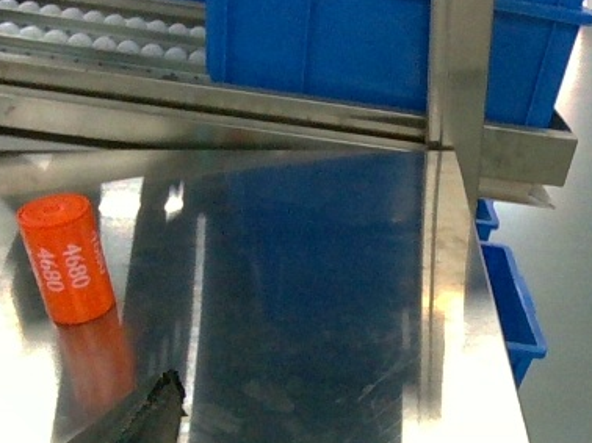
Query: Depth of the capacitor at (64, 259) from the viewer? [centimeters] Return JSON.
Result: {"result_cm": 42.0}
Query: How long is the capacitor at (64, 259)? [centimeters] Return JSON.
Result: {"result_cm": 9.4}
